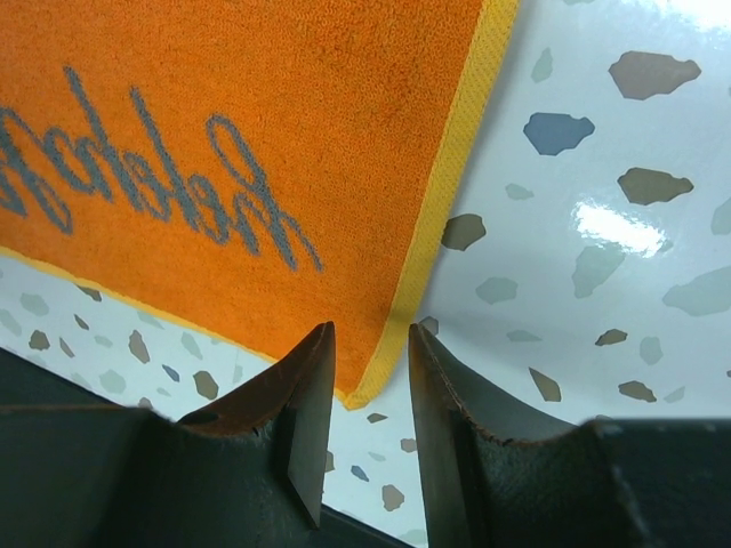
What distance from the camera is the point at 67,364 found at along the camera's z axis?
0.26 m

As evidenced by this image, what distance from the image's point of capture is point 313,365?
104 millimetres

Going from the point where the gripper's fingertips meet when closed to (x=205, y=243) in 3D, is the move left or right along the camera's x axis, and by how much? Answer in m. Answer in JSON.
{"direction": "left", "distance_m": 0.065}

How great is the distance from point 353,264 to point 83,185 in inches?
4.60

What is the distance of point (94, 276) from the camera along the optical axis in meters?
0.20

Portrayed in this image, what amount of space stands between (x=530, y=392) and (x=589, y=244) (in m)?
0.06

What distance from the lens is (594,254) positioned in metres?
0.14

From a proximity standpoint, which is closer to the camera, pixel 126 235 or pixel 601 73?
pixel 601 73

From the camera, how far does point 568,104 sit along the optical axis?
126mm

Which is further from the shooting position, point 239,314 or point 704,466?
point 239,314

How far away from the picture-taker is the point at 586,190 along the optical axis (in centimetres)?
13.5

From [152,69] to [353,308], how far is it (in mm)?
108

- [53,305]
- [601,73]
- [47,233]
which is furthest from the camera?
[53,305]

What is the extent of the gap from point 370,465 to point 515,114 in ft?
0.56

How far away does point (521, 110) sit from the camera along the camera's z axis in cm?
13.1

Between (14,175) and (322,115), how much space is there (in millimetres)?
147

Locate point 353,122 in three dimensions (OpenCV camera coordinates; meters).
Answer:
(-0.007, -0.049, 0.139)

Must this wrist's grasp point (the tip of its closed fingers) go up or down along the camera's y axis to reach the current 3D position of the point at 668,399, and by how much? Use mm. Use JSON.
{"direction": "down", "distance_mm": 24}

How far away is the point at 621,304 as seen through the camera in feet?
0.49

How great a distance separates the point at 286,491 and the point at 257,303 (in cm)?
11.8

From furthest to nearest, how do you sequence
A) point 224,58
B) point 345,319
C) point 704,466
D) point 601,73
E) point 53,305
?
point 53,305 > point 345,319 > point 224,58 > point 601,73 > point 704,466

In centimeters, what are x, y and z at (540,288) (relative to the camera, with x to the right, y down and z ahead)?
(5.7, 0.3, 15.4)

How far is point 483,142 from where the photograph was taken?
138 mm

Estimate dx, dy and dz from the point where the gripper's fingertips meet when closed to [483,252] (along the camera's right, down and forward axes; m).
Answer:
(0.039, -0.028, 0.005)

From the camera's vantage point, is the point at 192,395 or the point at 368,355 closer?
the point at 368,355

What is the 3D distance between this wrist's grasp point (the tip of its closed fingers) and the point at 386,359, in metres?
0.03

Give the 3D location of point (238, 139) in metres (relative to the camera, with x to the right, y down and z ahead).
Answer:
(-0.046, -0.048, 0.152)
